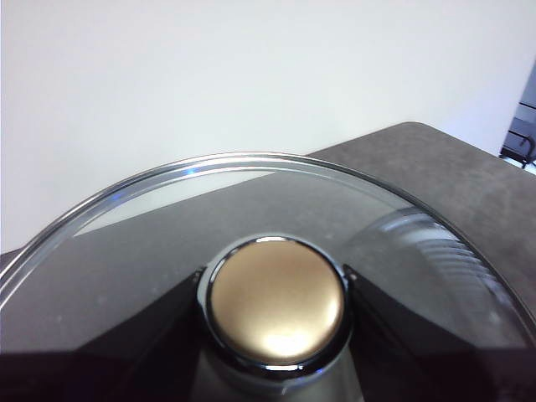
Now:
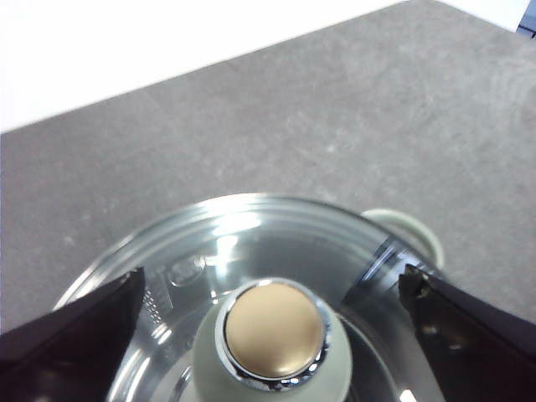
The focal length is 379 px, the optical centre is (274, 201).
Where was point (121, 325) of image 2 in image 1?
on the gripper
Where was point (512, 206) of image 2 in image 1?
hidden
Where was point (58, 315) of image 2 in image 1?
on the gripper
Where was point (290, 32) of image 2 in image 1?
[307, 150]
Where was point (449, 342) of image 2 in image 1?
on the gripper
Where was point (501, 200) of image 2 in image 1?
hidden
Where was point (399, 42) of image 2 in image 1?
[388, 158]
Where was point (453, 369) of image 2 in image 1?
on the gripper
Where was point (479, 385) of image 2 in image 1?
on the gripper
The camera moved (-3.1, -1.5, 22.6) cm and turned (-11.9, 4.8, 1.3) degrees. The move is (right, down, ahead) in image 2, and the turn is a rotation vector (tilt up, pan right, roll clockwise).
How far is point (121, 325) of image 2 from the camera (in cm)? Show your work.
Match in image 1: it moves with the camera, so can't triangulate
Depth by eye ≈ 11.2 cm
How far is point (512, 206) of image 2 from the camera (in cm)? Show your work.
Match in image 1: hidden, so can't triangulate
Depth by eye ≈ 45.6 cm
